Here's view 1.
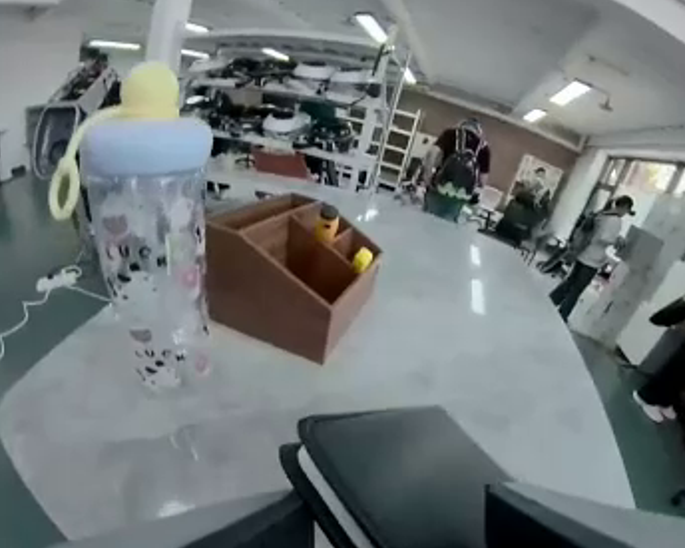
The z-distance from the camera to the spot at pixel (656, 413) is one hundred thirty-one centimetres.
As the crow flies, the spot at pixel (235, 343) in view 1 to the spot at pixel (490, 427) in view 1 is twenty-nine centimetres.
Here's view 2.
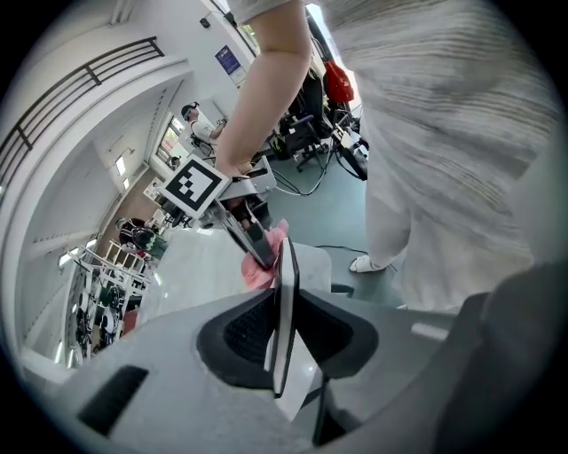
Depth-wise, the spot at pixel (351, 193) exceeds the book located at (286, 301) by one hundred twenty-four centimetres.
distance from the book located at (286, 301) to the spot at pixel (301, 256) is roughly twenty-four centimetres
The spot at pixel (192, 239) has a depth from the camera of sixty-eight centimetres.
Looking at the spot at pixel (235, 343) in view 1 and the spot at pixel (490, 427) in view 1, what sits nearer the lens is the spot at pixel (490, 427) in view 1.
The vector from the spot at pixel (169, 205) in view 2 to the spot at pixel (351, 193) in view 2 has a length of four hundred fifty-nine centimetres.
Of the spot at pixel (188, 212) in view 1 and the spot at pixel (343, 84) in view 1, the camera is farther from the spot at pixel (343, 84) in view 1.
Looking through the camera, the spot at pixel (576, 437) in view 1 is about twenty-six centimetres away.
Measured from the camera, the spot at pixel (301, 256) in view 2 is thirty-two centimetres away.
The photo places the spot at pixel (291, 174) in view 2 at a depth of two hundred three centimetres.
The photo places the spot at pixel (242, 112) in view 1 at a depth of two hundred sixty-one centimetres.
